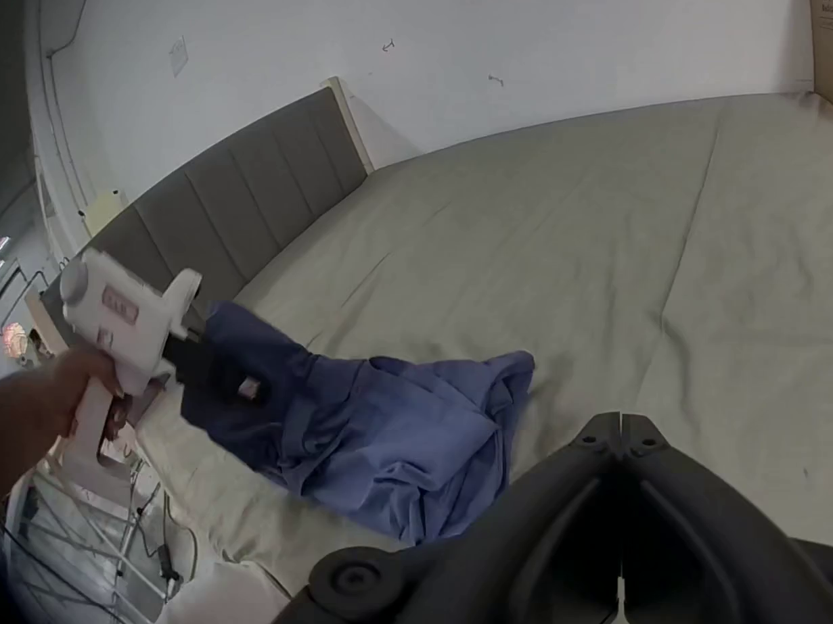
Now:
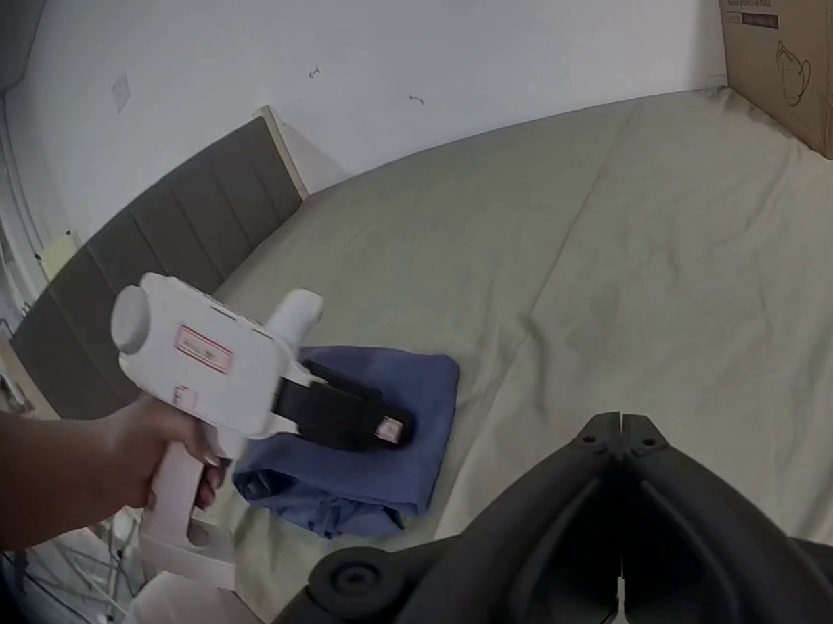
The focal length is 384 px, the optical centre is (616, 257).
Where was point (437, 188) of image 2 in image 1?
[523, 171]
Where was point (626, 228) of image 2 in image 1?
[747, 229]
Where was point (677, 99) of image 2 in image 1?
[766, 101]
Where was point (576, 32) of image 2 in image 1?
[666, 25]
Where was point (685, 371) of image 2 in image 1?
[832, 381]
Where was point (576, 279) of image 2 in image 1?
[704, 278]
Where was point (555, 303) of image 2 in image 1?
[686, 302]
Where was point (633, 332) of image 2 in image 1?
[775, 339]
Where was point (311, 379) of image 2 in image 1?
moved
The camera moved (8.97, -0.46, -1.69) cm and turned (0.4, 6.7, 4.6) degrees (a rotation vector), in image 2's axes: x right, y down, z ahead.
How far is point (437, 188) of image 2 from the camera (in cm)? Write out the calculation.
Match in image 1: (523, 171)
Lens distortion: too large to triangulate
Depth ≈ 75.6 cm
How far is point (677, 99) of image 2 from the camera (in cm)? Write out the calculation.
Match in image 1: (766, 101)
Lens distortion: too large to triangulate
Depth ≈ 97.0 cm
